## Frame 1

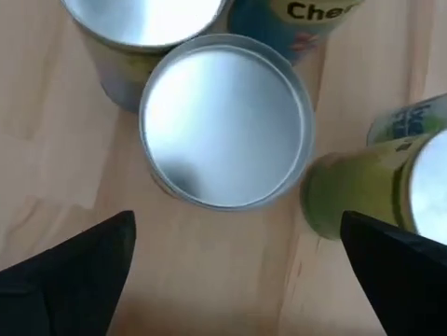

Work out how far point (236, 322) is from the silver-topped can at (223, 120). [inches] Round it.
6 inches

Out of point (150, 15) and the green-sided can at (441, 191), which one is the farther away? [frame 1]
the green-sided can at (441, 191)

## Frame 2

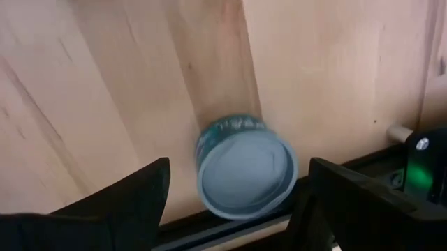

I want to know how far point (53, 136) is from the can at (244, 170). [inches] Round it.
5 inches

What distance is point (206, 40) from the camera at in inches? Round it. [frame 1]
4 inches

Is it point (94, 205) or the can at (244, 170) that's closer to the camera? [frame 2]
point (94, 205)

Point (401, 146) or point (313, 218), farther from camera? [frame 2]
point (401, 146)

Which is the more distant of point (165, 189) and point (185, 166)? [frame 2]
point (185, 166)

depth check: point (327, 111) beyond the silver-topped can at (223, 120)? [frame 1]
yes

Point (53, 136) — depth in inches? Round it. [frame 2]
5 inches

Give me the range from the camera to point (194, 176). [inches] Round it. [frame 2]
6 inches

